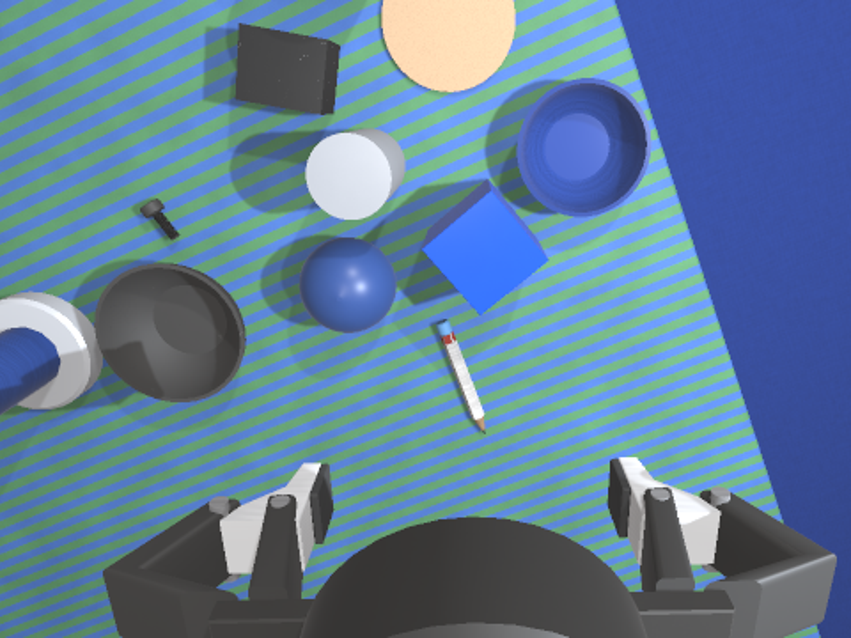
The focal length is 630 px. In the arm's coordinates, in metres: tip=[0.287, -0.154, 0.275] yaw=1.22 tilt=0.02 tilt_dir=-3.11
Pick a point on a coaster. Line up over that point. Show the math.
Coaster: pixel (449, 39)
Going straight down, the gripper lands at: (469, 276)
Error right in the image ≈ -0.012 m
Error up in the image ≈ 0.145 m
Image right, in the arm's axes = (cos(yaw), sin(yaw)) = (cos(1.22), sin(1.22)) = (0.344, 0.939)
Image up, in the arm's axes = (-sin(yaw), cos(yaw)) = (-0.939, 0.344)
Move = error right · image right + error up · image up = -0.012 · (0.344, 0.939) + 0.145 · (-0.939, 0.344) = (-0.140, 0.039) m
New position = tip + move = (0.287, -0.154) + (-0.140, 0.039) = (0.147, -0.115) m
Length of the move = √((-0.140)² + 0.039²) = 0.145 m
Lined up before moving (within 0.02 m)? 0.145 ≥ 0.02, so no
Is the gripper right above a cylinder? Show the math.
Cylinder: pixel (355, 172)
Going straight down, the gripper lands at: (469, 276)
Error right in the image ≈ -0.066 m
Error up in the image ≈ 0.066 m
Image right, in the arm's axes = (cos(yaw), sin(yaw)) = (cos(1.22), sin(1.22)) = (0.344, 0.939)
Image up, in the arm's axes = (-sin(yaw), cos(yaw)) = (-0.939, 0.344)
Move = error right · image right + error up · image up = -0.066 · (0.344, 0.939) + 0.066 · (-0.939, 0.344) = (-0.085, -0.039) m
New position = tip + move = (0.287, -0.154) + (-0.085, -0.039) = (0.202, -0.193) m
Length of the move = √((-0.085)² + (-0.039)²) = 0.094 m
Lined up (within 0.02 m)? 0.094 ≥ 0.02, so no
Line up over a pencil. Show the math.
Pencil: pixel (461, 373)
Going straight down, the gripper lands at: (469, 276)
Error right in the image ≈ -0.008 m
Error up in the image ≈ -0.092 m
Image right, in the arm's axes = (cos(yaw), sin(yaw)) = (cos(1.22), sin(1.22)) = (0.344, 0.939)
Image up, in the arm's axes = (-sin(yaw), cos(yaw)) = (-0.939, 0.344)
Move = error right · image right + error up · image up = -0.008 · (0.344, 0.939) + (-0.092) · (-0.939, 0.344) = (0.084, -0.039) m
New position = tip + move = (0.287, -0.154) + (0.084, -0.039) = (0.371, -0.193) m
Length of the move = √(0.084² + (-0.039)²) = 0.093 m
Lined up before moving (within 0.02 m)? 0.093 ≥ 0.02, so no
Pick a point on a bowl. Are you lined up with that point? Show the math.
Bowl: pixel (584, 147)
Going straight down, the gripper lands at: (469, 276)
Error right in the image ≈ 0.080 m
Error up in the image ≈ 0.074 m
Image right, in the arm's axes = (cos(yaw), sin(yaw)) = (cos(1.22), sin(1.22)) = (0.344, 0.939)
Image up, in the arm's axes = (-sin(yaw), cos(yaw)) = (-0.939, 0.344)
Move = error right · image right + error up · image up = 0.080 · (0.344, 0.939) + 0.074 · (-0.939, 0.344) = (-0.042, 0.101) m
New position = tip + move = (0.287, -0.154) + (-0.042, 0.101) = (0.245, -0.053) m
Length of the move = √((-0.042)² + 0.101²) = 0.109 m
Lined up (within 0.02 m)? 0.109 ≥ 0.02, so no
